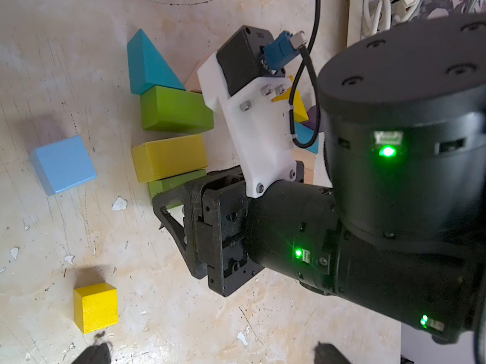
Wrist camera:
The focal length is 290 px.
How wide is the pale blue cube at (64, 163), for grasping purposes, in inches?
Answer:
Approximately 1.4 inches.
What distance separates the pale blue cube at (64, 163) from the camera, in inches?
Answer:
7.5 inches or so.
